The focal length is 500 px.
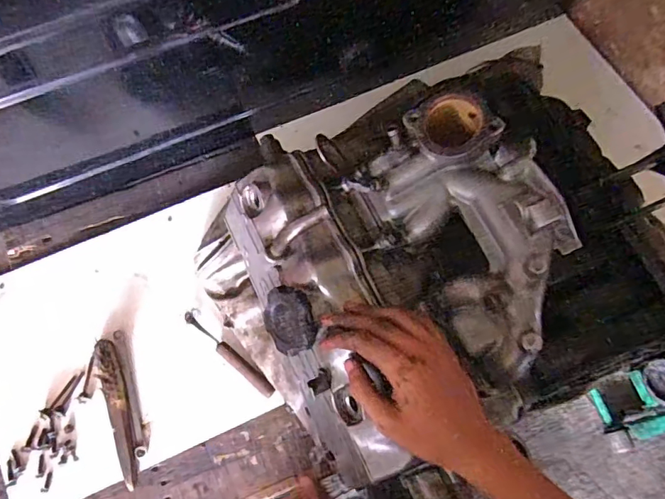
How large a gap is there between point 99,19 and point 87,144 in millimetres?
195

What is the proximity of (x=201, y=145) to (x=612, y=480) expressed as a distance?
1.267 meters

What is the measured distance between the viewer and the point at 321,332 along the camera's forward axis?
17.51 inches

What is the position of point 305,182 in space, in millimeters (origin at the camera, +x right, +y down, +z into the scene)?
(-29, -66, 496)

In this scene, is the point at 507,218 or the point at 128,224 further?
the point at 128,224

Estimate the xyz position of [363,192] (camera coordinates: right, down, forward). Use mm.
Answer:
(28, -55, 496)

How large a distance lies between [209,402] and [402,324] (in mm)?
390

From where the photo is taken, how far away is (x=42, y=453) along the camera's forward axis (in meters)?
0.632

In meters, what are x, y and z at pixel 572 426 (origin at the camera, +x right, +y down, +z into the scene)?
(0.604, 0.455, 1.333)

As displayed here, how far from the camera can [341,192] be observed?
0.499 metres

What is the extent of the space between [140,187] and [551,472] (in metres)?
1.193

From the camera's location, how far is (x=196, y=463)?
2.166ft

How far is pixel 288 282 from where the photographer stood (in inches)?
18.48

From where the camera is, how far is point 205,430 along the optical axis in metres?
0.673

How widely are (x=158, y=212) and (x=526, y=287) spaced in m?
0.579

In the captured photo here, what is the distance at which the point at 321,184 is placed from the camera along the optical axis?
0.496 meters

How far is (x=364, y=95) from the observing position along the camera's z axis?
89.3 centimetres

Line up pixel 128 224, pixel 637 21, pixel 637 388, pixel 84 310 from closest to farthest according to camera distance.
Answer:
pixel 84 310 → pixel 128 224 → pixel 637 21 → pixel 637 388

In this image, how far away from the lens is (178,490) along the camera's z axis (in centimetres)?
64.9

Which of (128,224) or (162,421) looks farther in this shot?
(128,224)

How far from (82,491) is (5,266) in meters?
0.371

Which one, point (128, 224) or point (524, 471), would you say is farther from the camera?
point (128, 224)

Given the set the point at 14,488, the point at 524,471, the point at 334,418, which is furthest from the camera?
the point at 14,488
